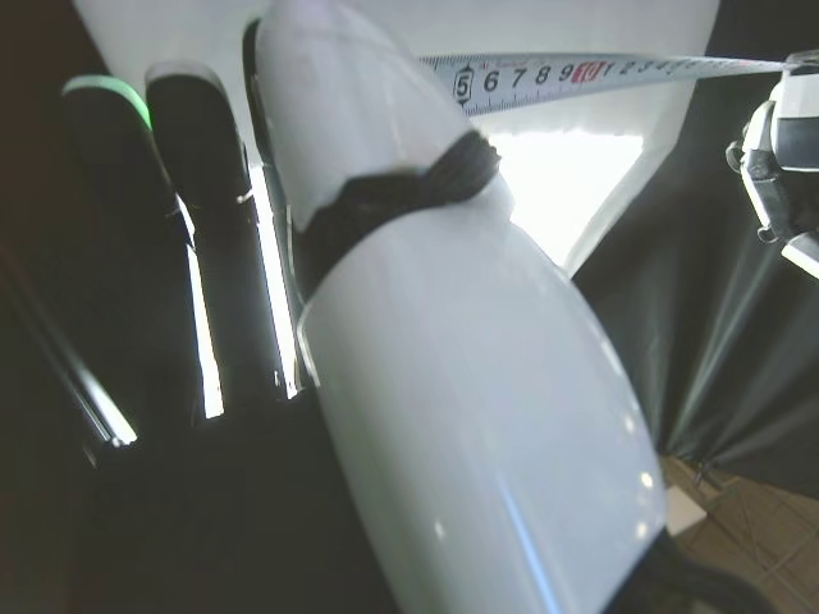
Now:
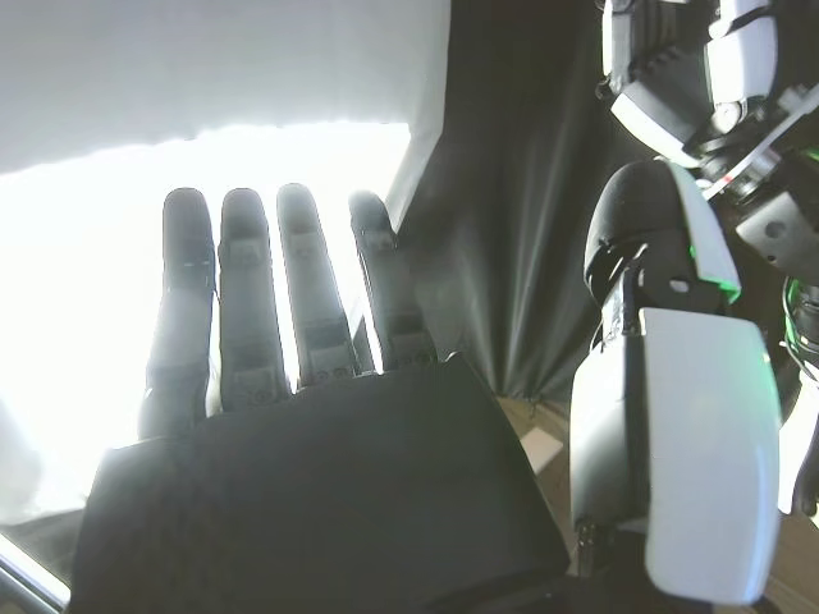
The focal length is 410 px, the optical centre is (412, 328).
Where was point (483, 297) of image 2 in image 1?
[670, 341]
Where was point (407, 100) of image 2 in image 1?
[648, 109]
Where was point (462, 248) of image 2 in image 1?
[657, 283]
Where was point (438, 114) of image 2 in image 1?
[673, 130]
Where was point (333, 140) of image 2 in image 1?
[560, 151]
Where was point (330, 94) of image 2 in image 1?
[574, 100]
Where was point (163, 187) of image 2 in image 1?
hidden
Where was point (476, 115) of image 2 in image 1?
[713, 133]
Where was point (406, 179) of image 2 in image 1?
[616, 200]
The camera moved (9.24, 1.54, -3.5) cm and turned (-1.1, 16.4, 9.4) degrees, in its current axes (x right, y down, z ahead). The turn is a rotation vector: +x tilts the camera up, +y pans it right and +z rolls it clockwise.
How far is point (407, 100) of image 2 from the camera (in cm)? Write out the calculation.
Same point in image 1: (648, 109)
Lens distortion: too large to triangulate
Depth ≈ 52.1 cm
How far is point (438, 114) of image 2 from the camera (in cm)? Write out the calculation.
Same point in image 1: (673, 130)
Lens distortion: too large to triangulate
Depth ≈ 58.4 cm
